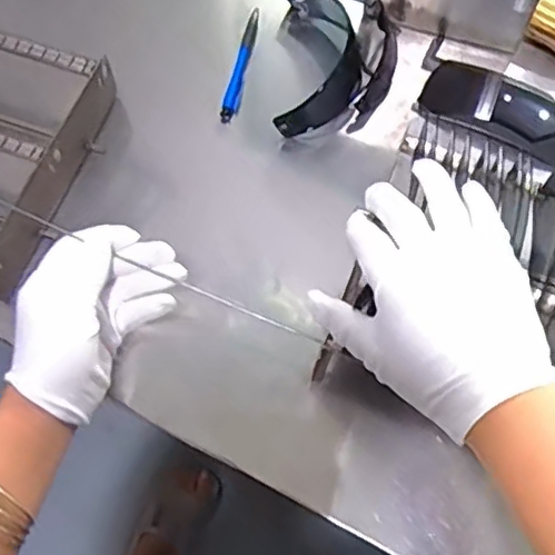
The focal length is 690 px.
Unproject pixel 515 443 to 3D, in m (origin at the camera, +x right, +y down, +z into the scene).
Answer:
(0.119, 0.082, 0.341)

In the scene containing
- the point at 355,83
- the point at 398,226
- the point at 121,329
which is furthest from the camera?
the point at 355,83

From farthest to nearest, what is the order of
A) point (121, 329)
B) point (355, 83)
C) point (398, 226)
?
point (355, 83) → point (121, 329) → point (398, 226)

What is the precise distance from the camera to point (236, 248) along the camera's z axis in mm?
562

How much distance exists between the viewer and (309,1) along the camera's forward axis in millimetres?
640

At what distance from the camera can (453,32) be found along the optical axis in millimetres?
648

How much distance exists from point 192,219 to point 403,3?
0.949 feet

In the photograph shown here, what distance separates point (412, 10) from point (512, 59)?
0.108 meters

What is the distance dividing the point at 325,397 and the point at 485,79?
1.323 feet

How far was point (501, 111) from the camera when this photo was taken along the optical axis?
0.747 metres

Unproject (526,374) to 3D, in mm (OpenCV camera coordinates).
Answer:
(136, 52, 371)

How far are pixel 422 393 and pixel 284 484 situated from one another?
0.165 meters

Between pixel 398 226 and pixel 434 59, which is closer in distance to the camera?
pixel 398 226

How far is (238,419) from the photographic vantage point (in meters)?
0.513

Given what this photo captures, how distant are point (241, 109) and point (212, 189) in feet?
0.278

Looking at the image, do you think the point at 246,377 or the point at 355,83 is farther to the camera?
the point at 355,83

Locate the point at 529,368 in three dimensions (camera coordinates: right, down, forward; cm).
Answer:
(13.9, 4.9, 37.4)

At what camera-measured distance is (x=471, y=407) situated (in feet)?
1.199

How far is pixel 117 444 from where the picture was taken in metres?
1.225

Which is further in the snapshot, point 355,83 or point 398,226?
point 355,83

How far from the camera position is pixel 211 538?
1178mm

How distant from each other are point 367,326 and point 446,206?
0.304 feet

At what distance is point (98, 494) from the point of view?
1.199 metres
